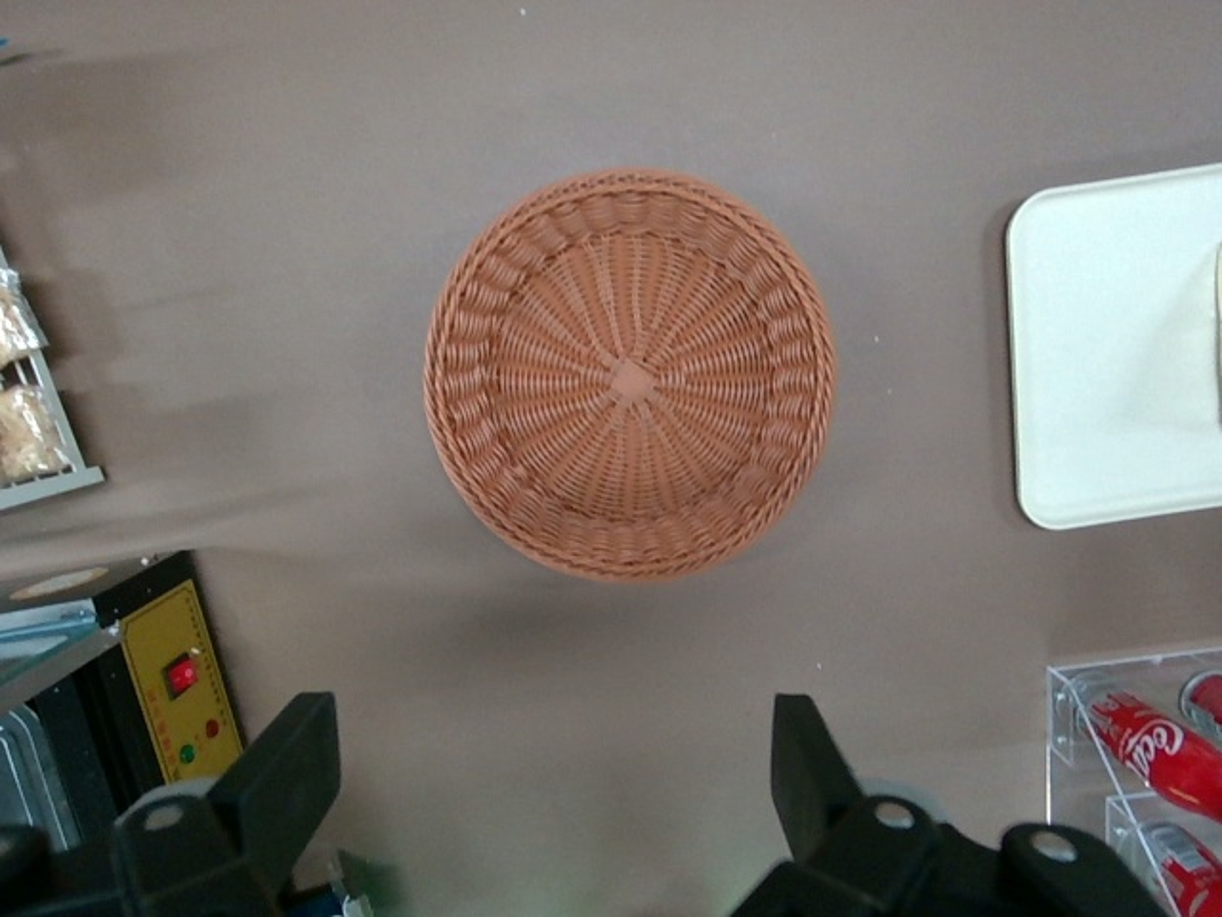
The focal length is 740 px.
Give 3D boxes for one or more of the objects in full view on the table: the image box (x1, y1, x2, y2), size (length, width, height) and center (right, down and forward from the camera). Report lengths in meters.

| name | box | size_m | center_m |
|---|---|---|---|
| round wicker basket | [424, 170, 836, 581] | [0.283, 0.281, 0.057] | [0.014, -0.057, 0.556] |

